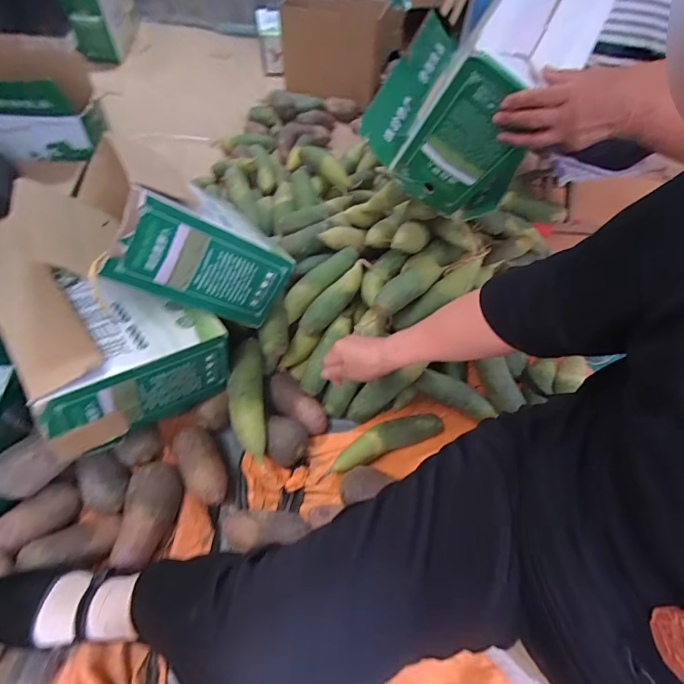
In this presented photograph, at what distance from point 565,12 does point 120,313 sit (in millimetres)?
788

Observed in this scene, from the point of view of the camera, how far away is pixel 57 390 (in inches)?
20.42

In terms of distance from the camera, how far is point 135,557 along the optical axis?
59.0cm

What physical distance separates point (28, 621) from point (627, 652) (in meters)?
0.648

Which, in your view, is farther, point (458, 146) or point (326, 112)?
point (326, 112)

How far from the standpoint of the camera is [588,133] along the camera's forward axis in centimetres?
50.1

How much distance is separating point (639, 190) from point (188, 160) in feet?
4.828

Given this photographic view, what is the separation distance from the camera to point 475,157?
0.615 meters

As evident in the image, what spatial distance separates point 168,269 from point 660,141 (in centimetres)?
68.4

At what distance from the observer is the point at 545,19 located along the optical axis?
55.3 cm

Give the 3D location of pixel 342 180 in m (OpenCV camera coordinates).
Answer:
(0.001, -0.461, 1.162)

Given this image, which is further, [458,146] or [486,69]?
[458,146]

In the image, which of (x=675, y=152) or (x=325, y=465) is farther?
(x=325, y=465)

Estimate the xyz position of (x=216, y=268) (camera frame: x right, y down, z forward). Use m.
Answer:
(-0.190, -0.111, 0.615)

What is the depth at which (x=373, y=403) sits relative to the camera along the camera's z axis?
756 millimetres

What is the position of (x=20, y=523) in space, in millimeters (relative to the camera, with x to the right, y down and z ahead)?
(-464, 262, 586)

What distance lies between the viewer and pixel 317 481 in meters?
0.719

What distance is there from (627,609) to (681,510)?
0.105 metres

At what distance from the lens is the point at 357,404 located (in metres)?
0.762

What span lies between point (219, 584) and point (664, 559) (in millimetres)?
286

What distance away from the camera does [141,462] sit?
2.278 feet

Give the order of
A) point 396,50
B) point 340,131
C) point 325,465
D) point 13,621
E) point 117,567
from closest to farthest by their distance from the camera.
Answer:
point 13,621 → point 117,567 → point 325,465 → point 340,131 → point 396,50

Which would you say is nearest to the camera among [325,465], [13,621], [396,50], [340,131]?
[13,621]
